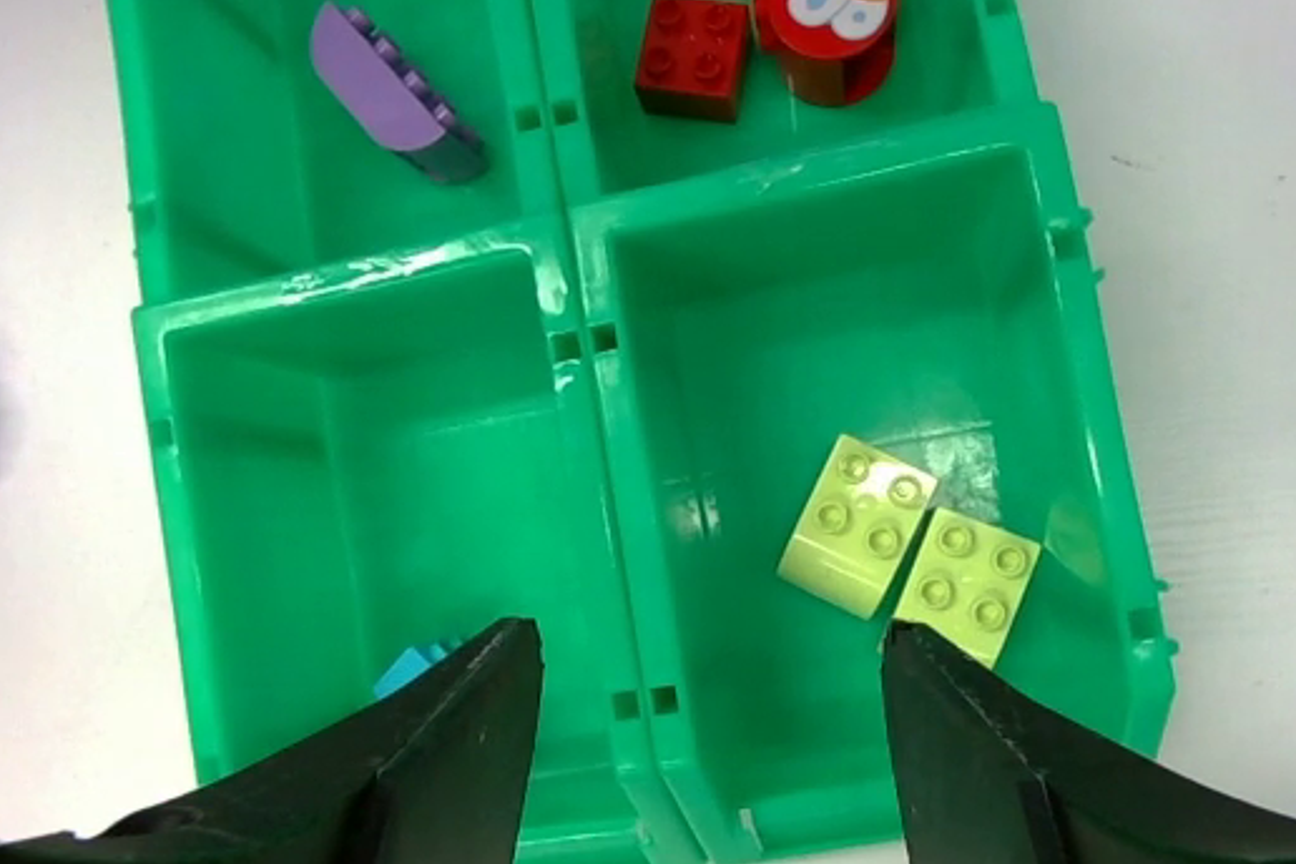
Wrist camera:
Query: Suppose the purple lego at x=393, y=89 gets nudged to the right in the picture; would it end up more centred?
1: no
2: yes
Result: 2: yes
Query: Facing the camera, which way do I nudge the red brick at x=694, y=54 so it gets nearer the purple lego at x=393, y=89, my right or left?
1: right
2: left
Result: 1: right
